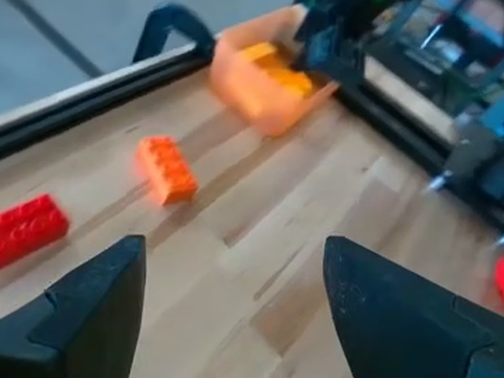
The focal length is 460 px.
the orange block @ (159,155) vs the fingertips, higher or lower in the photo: higher
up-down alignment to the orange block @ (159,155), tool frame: down: 2.6 inches
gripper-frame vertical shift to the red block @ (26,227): down: 3.5 inches
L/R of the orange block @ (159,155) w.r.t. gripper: left
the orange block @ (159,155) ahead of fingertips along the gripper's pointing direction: 12.0 inches
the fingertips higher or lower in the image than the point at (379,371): higher
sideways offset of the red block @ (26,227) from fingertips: left: 5.4 inches
